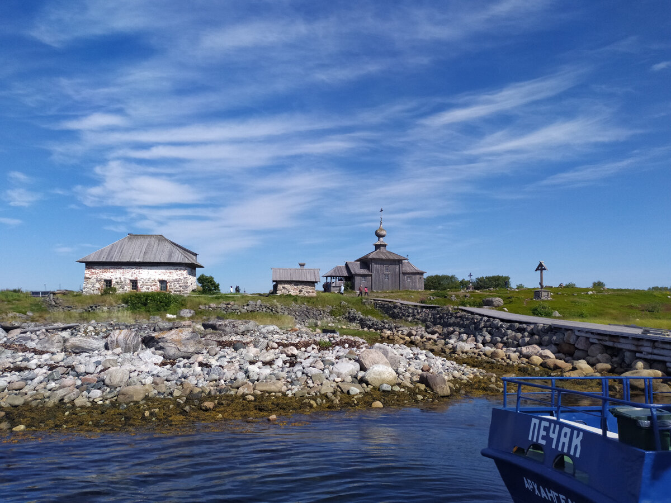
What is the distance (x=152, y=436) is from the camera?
1075 cm

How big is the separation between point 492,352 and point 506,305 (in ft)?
57.2

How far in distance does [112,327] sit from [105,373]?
16499 millimetres

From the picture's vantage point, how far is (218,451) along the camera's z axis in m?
9.70

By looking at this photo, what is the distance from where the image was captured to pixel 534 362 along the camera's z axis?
20984mm

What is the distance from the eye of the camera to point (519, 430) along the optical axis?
6562 millimetres

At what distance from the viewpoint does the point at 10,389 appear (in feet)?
46.5

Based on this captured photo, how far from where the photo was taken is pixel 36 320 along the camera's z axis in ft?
115

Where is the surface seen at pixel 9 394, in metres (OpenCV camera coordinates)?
(-8.73, 3.84, 13.39)

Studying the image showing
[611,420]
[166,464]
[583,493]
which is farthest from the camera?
[166,464]

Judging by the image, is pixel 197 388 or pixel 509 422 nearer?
pixel 509 422

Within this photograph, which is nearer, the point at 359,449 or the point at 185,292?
the point at 359,449

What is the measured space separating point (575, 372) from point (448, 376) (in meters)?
5.16

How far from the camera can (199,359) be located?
17281 millimetres

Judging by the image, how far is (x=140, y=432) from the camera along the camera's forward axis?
1105 cm

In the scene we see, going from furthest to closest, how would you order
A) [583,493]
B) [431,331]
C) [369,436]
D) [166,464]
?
1. [431,331]
2. [369,436]
3. [166,464]
4. [583,493]

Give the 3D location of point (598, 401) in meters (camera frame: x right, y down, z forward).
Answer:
(8.32, 4.76, 15.84)

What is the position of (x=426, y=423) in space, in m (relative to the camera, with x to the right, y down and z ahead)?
(2.19, 4.16, 12.04)

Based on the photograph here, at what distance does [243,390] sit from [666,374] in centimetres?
1460

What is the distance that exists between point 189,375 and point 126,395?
2219mm

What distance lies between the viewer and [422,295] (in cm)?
5319

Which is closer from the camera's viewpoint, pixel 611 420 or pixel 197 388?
pixel 611 420

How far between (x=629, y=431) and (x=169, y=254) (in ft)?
159
